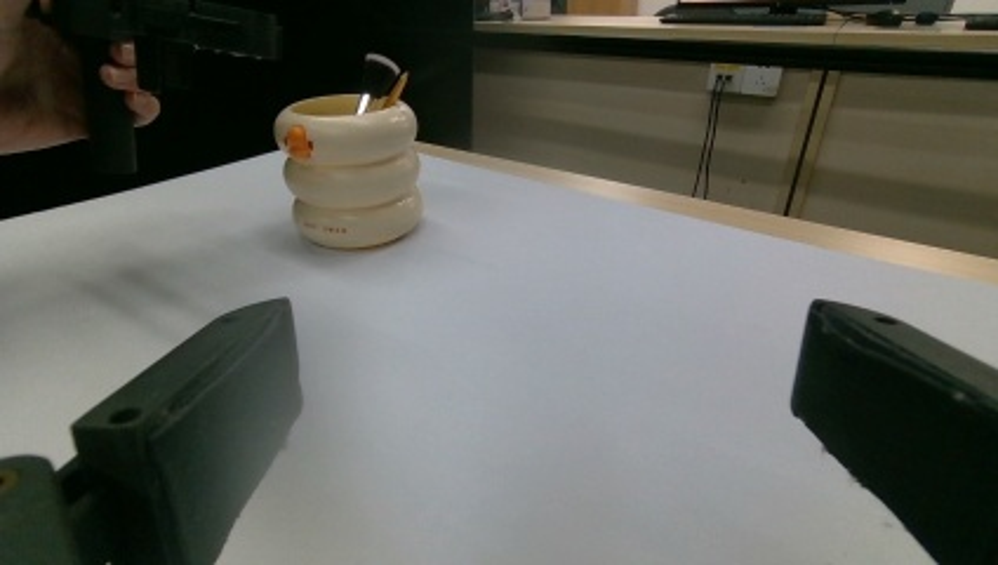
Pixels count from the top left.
depth from camera for the makeup brush seen at (382, 71)
[inches] Roughly is fine. Leave out the unit. -> 15
How broad is the cream holder seen at (351, 165), in inches? Roughly is fine. Leave out the unit. -> 4
The cream holder seen at (351, 165) — depth, in inches? Roughly is fine. Leave out the unit. -> 14
